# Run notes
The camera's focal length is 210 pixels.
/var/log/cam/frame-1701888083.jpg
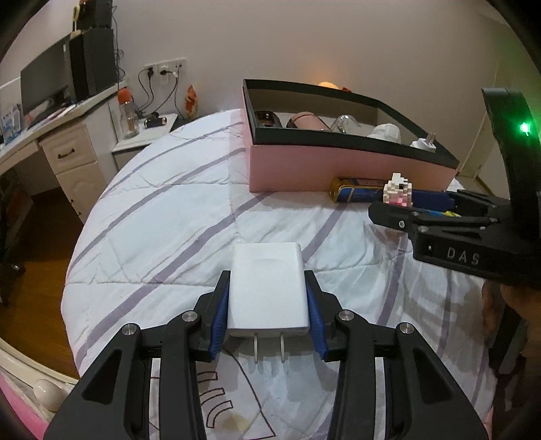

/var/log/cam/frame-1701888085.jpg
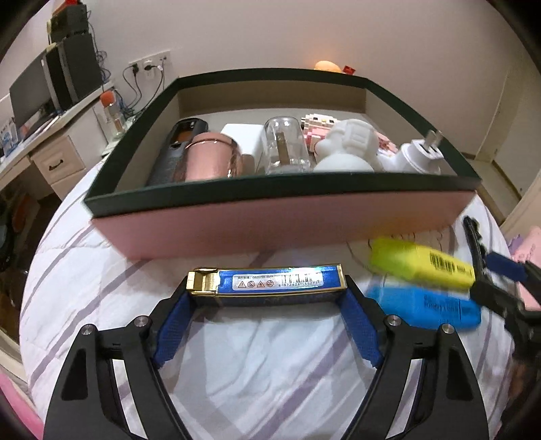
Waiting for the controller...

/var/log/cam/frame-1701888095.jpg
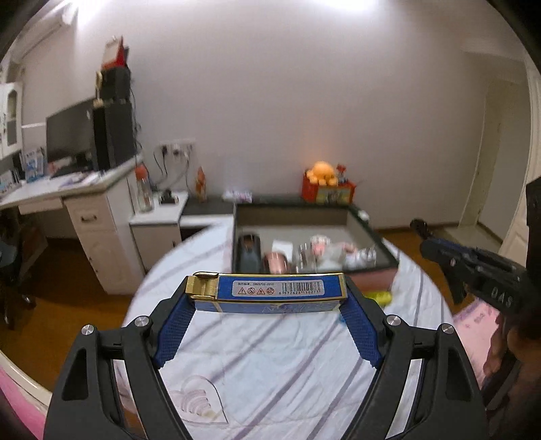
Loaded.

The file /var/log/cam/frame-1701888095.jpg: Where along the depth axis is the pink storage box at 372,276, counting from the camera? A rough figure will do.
roughly 30cm
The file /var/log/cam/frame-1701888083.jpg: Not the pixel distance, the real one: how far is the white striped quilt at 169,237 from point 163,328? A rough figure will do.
roughly 8cm
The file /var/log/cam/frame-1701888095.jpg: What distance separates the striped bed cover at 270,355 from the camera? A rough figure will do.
roughly 22cm
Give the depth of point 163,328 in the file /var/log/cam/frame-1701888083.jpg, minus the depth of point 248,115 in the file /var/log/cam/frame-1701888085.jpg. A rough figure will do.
-17cm
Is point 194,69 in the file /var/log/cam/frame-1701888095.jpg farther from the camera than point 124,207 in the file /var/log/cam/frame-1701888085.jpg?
yes
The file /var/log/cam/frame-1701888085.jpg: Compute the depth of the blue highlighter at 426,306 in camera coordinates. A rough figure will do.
roughly 9cm
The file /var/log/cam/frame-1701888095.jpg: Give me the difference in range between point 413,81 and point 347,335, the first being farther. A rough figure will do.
roughly 89cm
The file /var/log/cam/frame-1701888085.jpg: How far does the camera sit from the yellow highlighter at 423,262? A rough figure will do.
roughly 10cm
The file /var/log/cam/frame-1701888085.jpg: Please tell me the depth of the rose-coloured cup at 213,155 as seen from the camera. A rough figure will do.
roughly 12cm
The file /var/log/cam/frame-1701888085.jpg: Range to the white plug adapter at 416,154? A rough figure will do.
roughly 11cm
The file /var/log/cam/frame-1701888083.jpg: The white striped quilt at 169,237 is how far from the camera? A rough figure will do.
roughly 14cm
